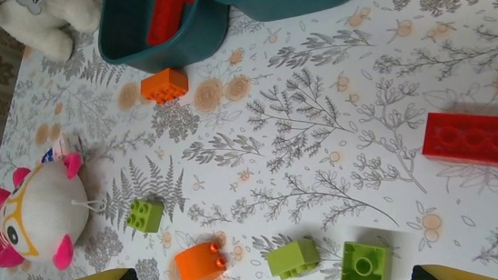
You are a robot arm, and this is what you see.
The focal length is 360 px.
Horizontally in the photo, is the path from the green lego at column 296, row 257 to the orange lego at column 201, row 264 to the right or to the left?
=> left
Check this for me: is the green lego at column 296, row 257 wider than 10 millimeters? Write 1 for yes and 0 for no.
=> 1
